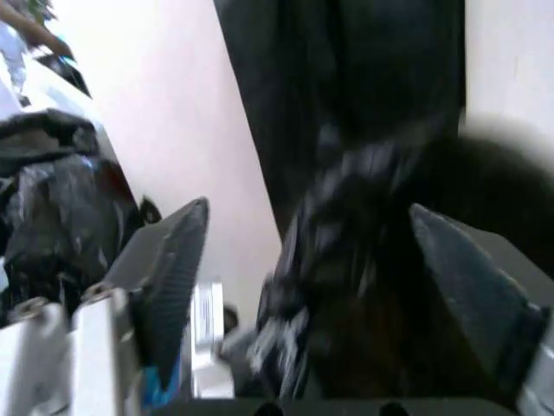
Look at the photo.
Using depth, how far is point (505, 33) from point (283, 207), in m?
That's roughly 0.340 m.

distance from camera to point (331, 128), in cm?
Estimated at 44.8 cm.

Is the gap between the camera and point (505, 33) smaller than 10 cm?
no

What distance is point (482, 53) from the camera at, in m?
It's about 0.349 m away.

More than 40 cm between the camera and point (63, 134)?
yes

